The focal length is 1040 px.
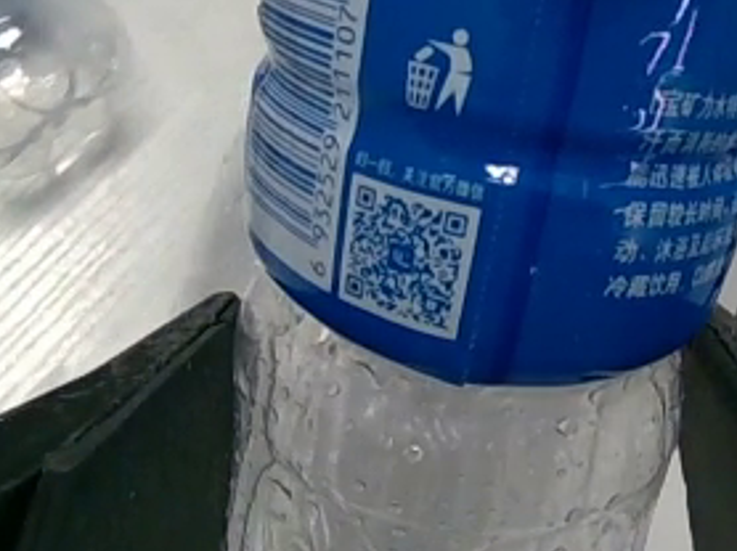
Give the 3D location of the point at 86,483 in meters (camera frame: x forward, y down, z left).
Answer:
(0.085, 0.016, 0.022)

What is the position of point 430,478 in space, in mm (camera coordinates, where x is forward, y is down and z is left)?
(117, 22, -7)

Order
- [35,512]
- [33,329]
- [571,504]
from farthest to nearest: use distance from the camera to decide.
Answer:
[33,329] → [571,504] → [35,512]

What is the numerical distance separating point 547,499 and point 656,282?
3.0 cm

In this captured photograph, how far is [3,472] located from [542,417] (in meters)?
0.055

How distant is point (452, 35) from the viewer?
94 mm

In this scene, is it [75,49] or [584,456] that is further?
[75,49]

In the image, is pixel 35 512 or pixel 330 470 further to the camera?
pixel 330 470

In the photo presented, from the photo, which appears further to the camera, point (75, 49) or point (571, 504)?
point (75, 49)

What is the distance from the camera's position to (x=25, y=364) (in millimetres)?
312

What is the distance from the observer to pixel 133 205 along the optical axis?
1.093 feet

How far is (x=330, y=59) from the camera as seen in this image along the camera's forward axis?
0.103m

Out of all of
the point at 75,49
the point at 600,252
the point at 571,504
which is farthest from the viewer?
the point at 75,49

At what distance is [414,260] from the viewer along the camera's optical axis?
10.1 centimetres

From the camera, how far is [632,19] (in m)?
0.091

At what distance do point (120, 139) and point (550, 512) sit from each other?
25.0 centimetres

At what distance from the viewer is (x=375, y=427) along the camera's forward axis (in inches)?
4.60

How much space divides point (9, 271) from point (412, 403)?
23.1 cm

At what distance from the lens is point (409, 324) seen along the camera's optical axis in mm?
103

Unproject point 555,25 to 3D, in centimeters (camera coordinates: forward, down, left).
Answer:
(9.1, -2.3, -1.7)

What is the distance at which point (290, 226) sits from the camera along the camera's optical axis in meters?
0.110

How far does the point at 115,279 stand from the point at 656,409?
0.819 feet
